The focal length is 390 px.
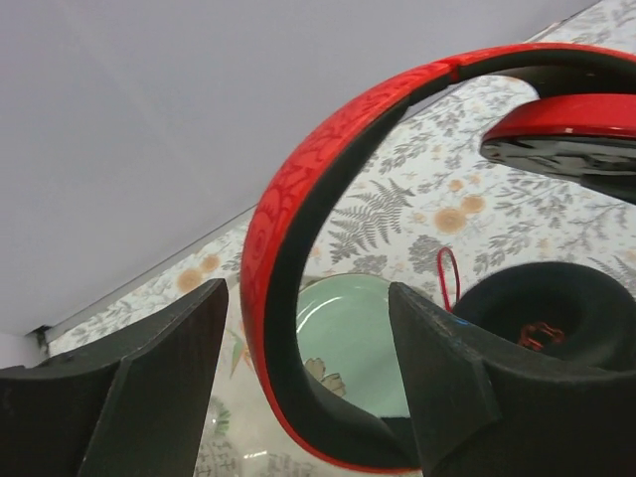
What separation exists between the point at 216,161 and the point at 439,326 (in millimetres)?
490

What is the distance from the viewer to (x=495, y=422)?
0.209 ft

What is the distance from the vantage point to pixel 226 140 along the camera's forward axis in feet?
1.71

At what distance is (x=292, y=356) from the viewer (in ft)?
0.41

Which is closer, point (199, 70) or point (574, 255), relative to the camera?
point (199, 70)

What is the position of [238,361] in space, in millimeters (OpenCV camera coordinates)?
(-95, 156, 510)

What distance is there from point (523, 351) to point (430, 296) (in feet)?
1.37

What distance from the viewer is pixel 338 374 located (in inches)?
18.37

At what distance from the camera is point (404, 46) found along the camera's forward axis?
54.5 centimetres

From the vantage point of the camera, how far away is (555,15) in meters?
0.64

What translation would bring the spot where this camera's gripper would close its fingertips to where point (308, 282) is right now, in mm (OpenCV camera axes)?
(-1, 37, 382)

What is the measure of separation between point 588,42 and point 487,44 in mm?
162

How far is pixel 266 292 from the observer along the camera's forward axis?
0.11 m

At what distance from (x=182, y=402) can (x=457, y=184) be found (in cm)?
53.6

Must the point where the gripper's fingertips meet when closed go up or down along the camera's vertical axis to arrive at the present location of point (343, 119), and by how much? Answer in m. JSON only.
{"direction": "up", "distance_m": 0.056}

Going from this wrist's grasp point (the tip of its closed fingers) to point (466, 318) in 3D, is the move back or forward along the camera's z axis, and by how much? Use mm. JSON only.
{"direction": "forward", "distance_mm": 60}

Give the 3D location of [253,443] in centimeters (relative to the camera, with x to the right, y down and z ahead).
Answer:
(-6.7, 24.0, 46.1)

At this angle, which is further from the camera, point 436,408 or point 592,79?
point 592,79

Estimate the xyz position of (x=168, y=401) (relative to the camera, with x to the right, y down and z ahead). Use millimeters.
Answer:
(-33, 38, 91)

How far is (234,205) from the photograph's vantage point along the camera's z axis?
619 mm

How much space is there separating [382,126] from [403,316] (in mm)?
60

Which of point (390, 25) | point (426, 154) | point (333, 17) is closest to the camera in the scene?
point (333, 17)

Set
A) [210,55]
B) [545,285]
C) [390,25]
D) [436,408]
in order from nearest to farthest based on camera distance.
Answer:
[436,408], [545,285], [210,55], [390,25]

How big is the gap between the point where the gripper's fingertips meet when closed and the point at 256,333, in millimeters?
37

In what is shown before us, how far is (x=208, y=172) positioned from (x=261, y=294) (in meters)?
0.47

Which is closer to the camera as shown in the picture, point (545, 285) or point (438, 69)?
point (438, 69)

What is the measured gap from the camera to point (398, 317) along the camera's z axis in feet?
0.44
